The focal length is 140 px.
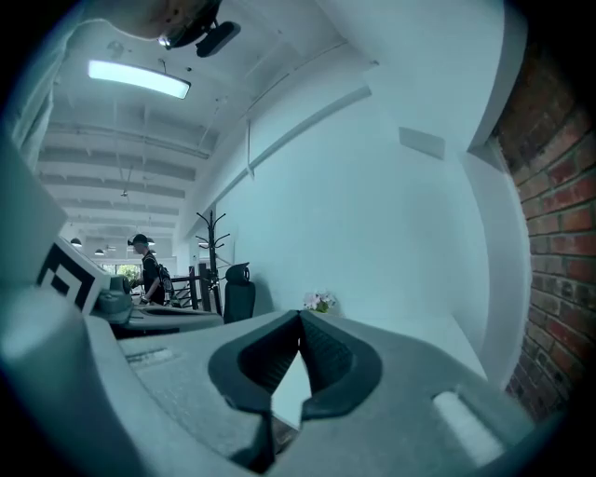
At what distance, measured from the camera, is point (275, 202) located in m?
1.188

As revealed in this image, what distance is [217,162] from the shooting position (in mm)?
2154

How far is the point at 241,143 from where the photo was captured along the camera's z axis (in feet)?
5.298

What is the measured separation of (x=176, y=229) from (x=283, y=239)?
6558mm

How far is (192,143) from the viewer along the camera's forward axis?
2109mm

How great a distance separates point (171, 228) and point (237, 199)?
5.586 m

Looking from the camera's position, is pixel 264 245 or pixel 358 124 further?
pixel 264 245

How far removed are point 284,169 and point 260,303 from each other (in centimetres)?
125.0

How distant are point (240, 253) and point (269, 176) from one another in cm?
88.8

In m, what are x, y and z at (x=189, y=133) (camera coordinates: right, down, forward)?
(-2.177, -2.092, 1.980)

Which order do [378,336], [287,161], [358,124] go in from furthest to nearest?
[287,161] → [358,124] → [378,336]

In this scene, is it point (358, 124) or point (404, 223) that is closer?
point (404, 223)

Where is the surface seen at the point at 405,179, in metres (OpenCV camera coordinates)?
(0.547, -0.307, 0.593)

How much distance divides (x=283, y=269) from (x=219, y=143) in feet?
9.387

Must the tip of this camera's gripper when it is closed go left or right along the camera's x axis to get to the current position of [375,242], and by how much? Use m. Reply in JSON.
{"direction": "right", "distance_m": 0.407}

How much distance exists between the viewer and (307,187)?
0.980 m

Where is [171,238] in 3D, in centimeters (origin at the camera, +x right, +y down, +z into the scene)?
(-566.4, -4.4, 501.3)

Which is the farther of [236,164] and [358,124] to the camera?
[236,164]

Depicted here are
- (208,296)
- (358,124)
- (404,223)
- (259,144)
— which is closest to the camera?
(404,223)

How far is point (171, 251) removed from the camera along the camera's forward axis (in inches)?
195.72

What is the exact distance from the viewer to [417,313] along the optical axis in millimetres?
519

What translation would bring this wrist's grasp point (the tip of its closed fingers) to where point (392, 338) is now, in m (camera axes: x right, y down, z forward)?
(0.056, -0.001, -0.050)

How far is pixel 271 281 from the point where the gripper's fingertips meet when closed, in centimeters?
112.7

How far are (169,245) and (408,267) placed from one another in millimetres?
7588

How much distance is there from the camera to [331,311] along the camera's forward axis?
0.808m

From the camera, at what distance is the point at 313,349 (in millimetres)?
79

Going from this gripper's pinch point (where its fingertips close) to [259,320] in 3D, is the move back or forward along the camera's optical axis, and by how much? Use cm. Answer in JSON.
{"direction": "back", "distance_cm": 1.9}
